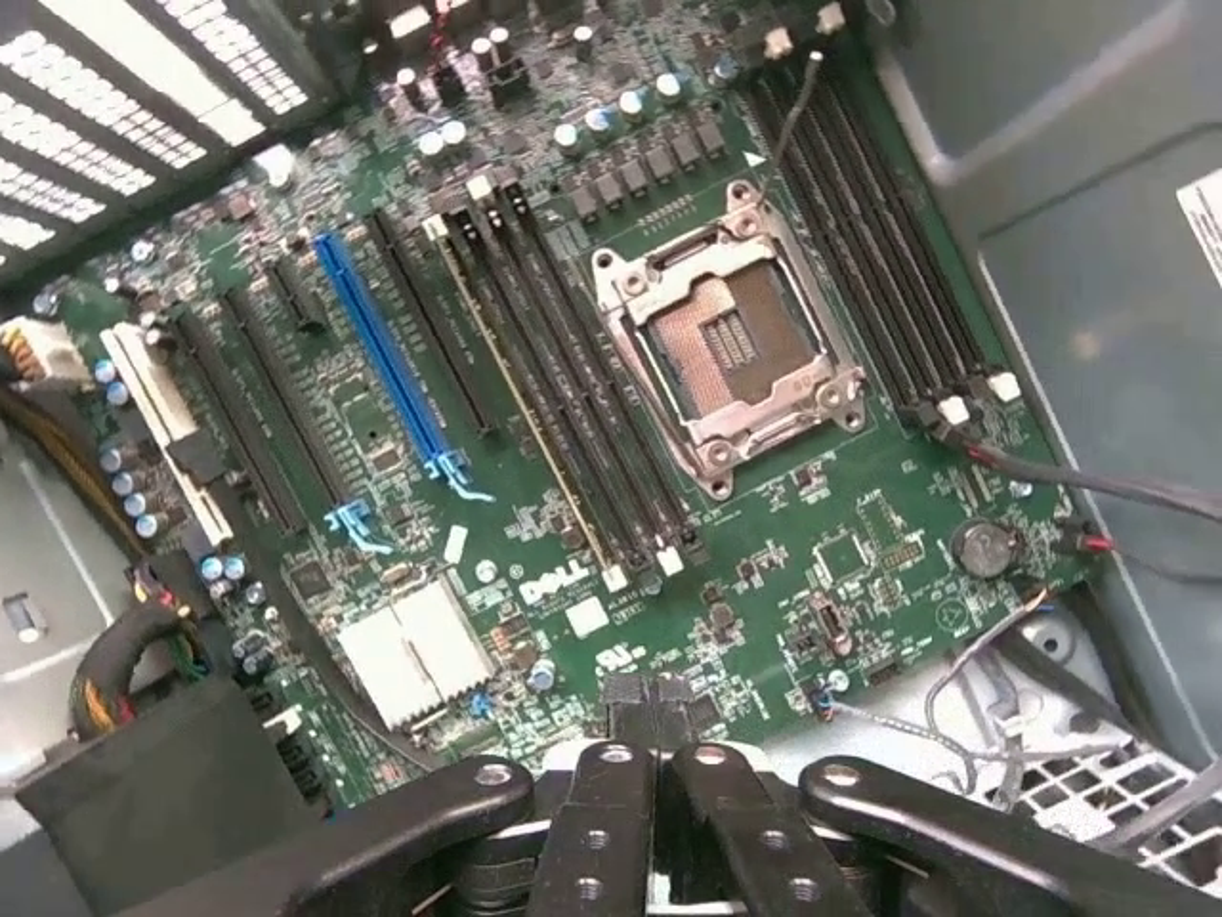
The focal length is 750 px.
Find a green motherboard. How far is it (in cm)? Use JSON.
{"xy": [566, 495], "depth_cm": 28.6}
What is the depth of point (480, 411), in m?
0.276
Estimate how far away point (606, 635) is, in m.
0.290
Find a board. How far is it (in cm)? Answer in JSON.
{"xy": [842, 520], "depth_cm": 28.8}
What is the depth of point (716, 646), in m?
0.291
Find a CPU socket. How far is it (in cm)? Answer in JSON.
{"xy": [718, 319], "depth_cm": 28.2}
